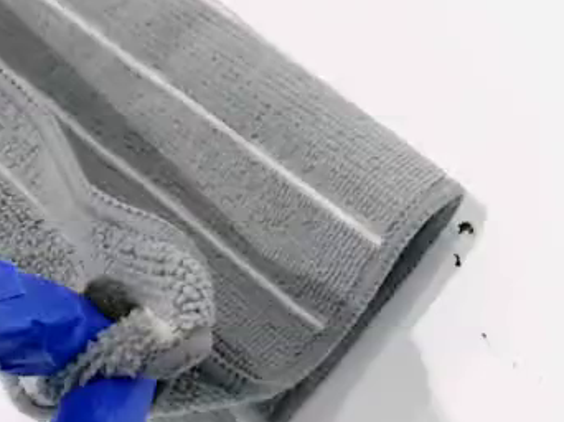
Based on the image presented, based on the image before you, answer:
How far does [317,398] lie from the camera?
0.21 metres

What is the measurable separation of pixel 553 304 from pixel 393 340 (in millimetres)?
41

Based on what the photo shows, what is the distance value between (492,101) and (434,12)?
0.088 ft

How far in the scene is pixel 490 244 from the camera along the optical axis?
0.19 meters

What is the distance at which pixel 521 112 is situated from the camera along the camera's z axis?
0.18 meters

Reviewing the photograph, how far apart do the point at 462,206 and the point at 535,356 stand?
0.04 m

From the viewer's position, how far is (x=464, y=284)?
0.636 ft

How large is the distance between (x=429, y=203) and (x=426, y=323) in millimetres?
34

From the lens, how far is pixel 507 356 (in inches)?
7.51

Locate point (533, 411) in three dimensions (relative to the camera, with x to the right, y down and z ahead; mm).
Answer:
(62, 50, 189)

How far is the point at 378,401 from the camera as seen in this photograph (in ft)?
0.68

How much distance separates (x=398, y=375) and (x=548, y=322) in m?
0.04

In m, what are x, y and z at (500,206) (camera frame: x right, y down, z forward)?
(0.052, -0.001, 0.188)

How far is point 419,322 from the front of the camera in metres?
0.20

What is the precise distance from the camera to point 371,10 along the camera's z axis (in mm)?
200

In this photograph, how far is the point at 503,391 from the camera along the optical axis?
19.2 cm

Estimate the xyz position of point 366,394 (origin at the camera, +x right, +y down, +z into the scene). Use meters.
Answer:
(0.024, 0.051, 0.209)
